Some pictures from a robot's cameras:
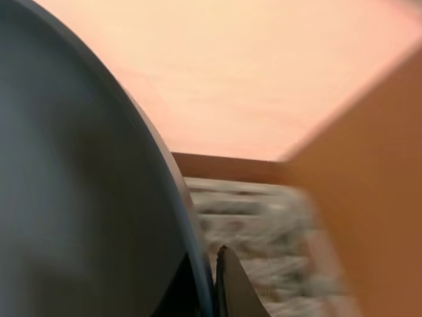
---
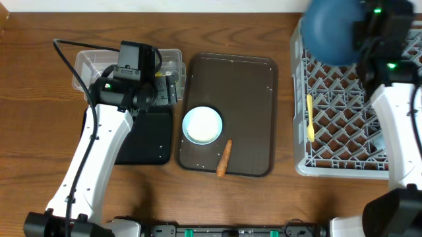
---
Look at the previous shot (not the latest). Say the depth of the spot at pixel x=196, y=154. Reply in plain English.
Close to 57.4 centimetres.
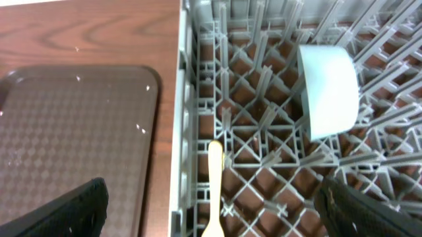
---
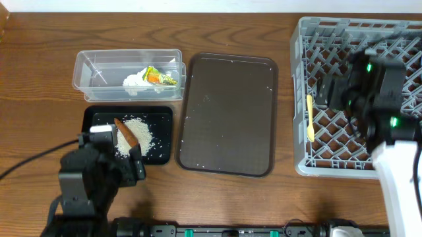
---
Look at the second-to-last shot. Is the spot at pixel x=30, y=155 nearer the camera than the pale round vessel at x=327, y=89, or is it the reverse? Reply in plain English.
The pale round vessel at x=327, y=89, it seems.
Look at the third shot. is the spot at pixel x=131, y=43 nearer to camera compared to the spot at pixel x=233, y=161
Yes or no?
no
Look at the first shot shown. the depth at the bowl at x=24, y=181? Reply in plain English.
Estimated at 12.5 centimetres.
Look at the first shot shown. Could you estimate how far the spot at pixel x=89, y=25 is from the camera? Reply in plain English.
It's 32.0 centimetres away.
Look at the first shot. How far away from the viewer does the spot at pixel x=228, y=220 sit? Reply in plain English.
Maybe 45.3 centimetres.
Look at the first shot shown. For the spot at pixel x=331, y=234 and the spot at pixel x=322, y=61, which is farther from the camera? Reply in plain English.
The spot at pixel x=331, y=234.
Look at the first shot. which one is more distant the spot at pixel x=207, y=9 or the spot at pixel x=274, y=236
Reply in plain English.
The spot at pixel x=274, y=236 is deeper.
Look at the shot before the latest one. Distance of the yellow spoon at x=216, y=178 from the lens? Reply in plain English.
The camera is 28.8 centimetres from the yellow spoon at x=216, y=178.
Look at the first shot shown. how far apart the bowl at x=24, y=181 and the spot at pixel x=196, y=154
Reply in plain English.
Best guess: 45.2 centimetres.
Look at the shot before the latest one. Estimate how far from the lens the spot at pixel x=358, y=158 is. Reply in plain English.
Somewhere near 24.9 centimetres.
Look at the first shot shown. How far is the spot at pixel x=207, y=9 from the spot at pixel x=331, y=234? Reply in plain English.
About 42.0 centimetres, straight-line.
